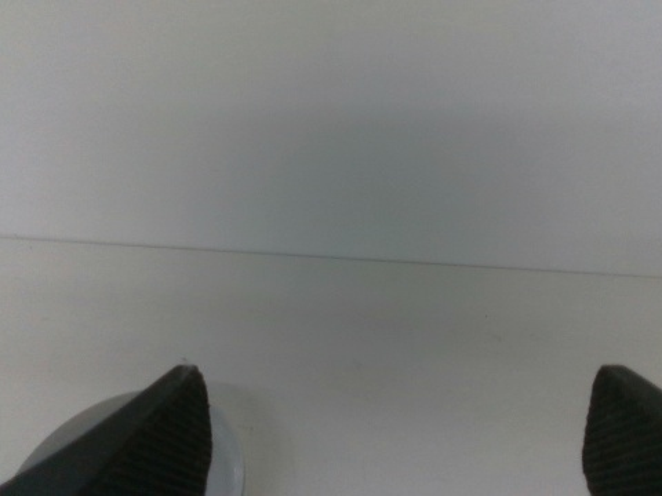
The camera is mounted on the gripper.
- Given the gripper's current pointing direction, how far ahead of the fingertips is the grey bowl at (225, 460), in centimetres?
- 31 centimetres
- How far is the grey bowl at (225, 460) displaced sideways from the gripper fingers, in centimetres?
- Left 12 centimetres
